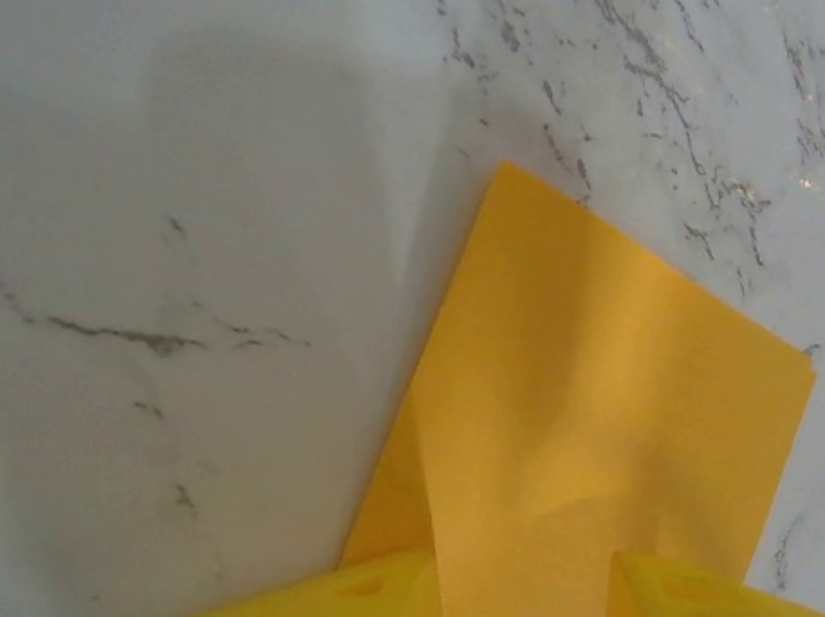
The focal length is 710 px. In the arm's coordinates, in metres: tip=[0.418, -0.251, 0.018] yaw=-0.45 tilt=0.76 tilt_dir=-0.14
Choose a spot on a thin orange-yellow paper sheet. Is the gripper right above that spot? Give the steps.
Thin orange-yellow paper sheet: at (596, 410)
Spot straight below the gripper: (491, 565)
Error right in the image ≈ 0.020 m
Error up in the image ≈ 0.019 m
Image right, in the arm's axes = (cos(yaw), sin(yaw)) = (cos(-0.45), sin(-0.45)) = (0.900, -0.435)
Image up, in the arm's axes = (-sin(yaw), cos(yaw)) = (0.435, 0.900)
Move = error right × image right + error up × image up = 0.020 × (0.900, -0.435) + 0.019 × (0.435, 0.900) = (0.026, 0.008) m
New position = tip + move = (0.418, -0.251) + (0.026, 0.008) = (0.444, -0.243) m
Length of the move = √(0.026² + 0.008²) = 0.027 m
Lined up (within 0.02 m)? 0.027 ≥ 0.02, so no
